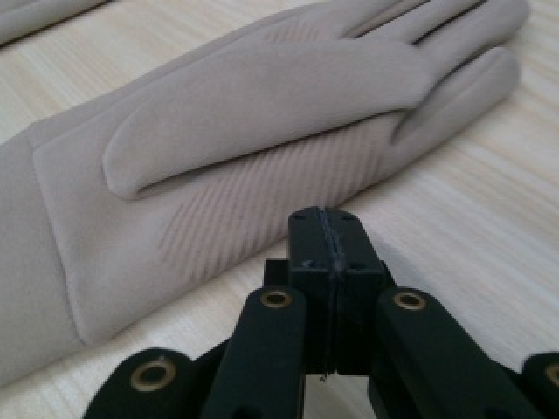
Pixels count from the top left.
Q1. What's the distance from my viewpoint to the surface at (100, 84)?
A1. 16.3 centimeters.

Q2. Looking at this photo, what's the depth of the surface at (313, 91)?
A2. 12.3 centimeters.

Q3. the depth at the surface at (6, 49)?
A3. 18.1 centimeters.

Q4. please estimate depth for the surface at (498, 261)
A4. 11.8 centimeters.

